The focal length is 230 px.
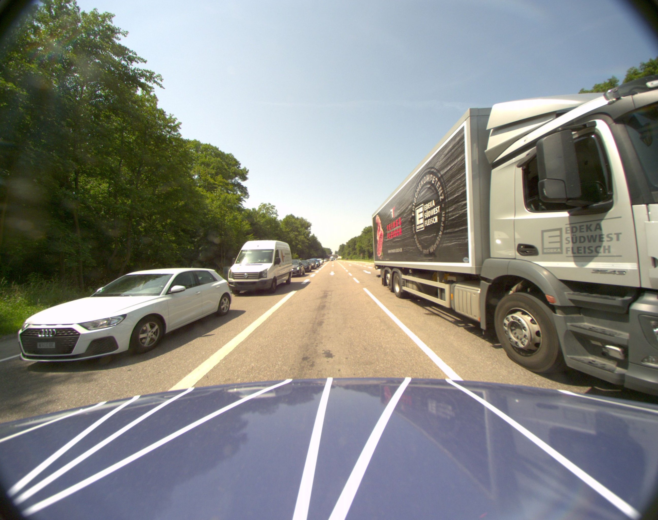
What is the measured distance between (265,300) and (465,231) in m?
7.97

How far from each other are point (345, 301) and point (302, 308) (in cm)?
177

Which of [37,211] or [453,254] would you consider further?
[37,211]

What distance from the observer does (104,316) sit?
3.73m

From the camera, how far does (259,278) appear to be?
986cm

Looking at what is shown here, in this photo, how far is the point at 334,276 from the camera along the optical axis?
68.2ft

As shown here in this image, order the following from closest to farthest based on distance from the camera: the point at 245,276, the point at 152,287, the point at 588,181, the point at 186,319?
the point at 588,181
the point at 186,319
the point at 152,287
the point at 245,276

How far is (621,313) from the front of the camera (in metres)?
2.02

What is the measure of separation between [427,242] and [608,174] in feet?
9.30

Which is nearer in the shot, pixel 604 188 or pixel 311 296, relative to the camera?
pixel 604 188

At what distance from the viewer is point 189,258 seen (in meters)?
27.7

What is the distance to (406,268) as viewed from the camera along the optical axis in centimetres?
703

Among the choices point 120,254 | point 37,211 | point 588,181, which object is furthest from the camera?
point 120,254

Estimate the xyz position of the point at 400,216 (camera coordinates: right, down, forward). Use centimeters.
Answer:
(228, -149, 751)

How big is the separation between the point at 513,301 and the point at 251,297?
30.5 feet

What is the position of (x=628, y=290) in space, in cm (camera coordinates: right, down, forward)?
(250, 24, 194)

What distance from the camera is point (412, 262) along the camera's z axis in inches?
258

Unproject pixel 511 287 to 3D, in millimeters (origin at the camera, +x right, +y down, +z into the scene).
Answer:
(2345, 328, 2994)

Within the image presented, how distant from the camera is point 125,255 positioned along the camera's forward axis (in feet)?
50.3

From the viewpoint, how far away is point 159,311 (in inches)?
171

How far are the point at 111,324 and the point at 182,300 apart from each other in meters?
1.41

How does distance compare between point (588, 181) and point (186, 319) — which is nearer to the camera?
point (588, 181)

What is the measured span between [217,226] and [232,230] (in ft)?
6.23
